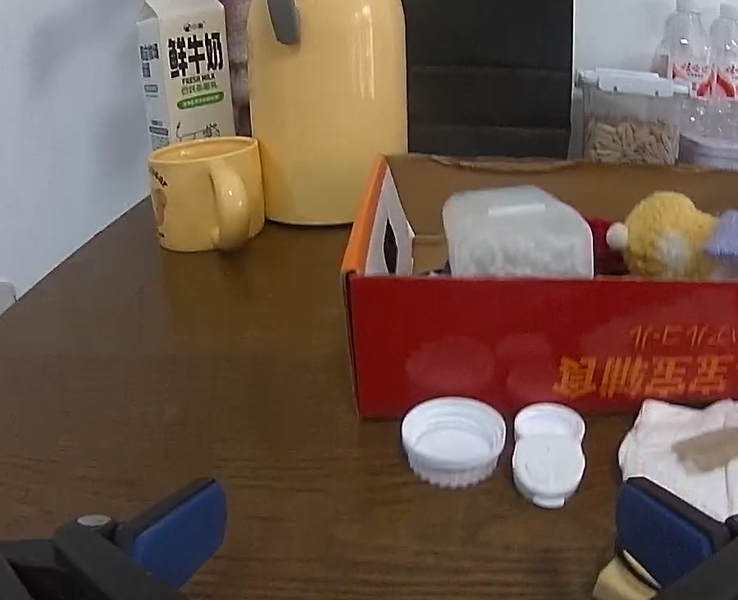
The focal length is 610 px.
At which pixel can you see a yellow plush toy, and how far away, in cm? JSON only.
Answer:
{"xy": [669, 235], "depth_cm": 31.0}

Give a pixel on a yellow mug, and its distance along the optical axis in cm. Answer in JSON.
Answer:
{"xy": [206, 194], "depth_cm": 45.8}

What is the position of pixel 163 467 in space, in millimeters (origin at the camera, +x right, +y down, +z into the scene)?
(-90, 71, 248)

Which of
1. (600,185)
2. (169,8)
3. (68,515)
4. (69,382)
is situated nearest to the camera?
(68,515)

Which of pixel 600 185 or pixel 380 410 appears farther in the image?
pixel 600 185

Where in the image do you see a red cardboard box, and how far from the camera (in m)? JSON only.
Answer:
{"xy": [632, 350], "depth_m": 0.242}

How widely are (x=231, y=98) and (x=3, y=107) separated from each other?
1.435 feet

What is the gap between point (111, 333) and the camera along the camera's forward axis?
36.4 cm

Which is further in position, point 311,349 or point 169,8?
point 169,8

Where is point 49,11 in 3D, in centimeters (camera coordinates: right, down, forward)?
(-44.6, -39.9, 69.3)

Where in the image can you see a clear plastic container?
(517, 235)

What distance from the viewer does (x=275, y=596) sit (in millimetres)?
186

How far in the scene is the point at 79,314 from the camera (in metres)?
0.392

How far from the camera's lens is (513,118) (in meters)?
0.599

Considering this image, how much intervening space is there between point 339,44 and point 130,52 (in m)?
0.404

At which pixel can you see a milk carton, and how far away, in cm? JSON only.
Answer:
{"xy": [185, 63], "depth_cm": 54.4}

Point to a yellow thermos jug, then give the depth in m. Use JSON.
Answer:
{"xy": [329, 63], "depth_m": 0.462}

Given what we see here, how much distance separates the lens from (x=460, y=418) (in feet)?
0.793

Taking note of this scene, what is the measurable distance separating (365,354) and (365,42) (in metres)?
0.314

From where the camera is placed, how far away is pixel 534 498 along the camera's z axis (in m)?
0.216

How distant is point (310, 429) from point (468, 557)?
0.100 metres

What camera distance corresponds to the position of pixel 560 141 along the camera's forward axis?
600 millimetres

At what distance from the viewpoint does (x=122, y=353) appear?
1.121 ft
